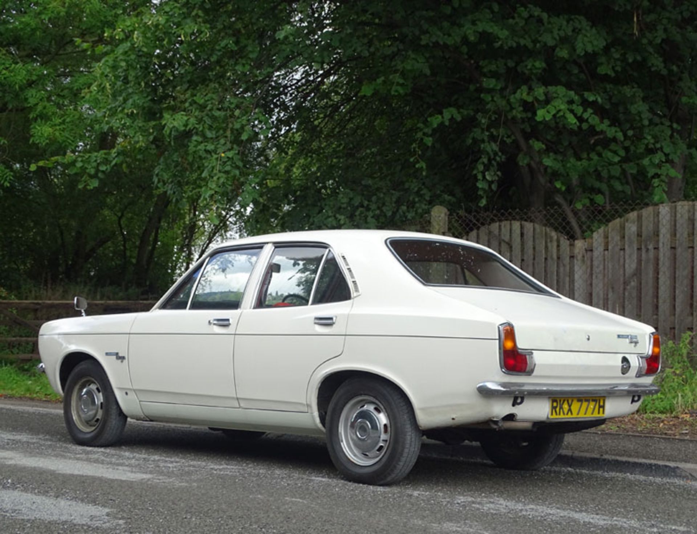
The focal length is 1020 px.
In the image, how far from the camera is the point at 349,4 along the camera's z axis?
44.0 ft

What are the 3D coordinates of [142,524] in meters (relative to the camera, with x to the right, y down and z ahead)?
(-1.05, 1.31, 5.18)

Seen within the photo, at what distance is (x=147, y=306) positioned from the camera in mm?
19438

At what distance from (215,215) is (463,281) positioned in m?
5.78

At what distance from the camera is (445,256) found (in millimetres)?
7367

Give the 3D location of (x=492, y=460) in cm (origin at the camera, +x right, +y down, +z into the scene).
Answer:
(107, 144, 759)

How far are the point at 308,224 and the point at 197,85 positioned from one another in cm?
238

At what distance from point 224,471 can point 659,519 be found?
2932mm

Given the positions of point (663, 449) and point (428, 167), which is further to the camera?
point (428, 167)

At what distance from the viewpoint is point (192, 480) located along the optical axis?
21.4 feet

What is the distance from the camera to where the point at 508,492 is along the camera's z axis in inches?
249

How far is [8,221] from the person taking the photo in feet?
88.4

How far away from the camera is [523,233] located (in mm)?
11695

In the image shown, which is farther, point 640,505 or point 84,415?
point 84,415

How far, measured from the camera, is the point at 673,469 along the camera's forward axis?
712cm

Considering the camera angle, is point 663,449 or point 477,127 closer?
point 663,449

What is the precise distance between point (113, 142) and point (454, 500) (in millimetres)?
19899

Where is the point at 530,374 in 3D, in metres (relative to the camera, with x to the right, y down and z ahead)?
(1.07, 0.63, 5.97)

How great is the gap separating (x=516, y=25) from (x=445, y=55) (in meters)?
1.10

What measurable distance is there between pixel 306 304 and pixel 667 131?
7.33m

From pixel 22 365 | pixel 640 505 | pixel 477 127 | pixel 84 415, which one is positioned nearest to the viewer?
pixel 640 505

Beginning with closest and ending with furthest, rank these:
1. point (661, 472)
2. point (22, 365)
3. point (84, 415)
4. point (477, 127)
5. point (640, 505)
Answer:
point (640, 505) < point (661, 472) < point (84, 415) < point (477, 127) < point (22, 365)

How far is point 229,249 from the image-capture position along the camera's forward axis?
778 centimetres
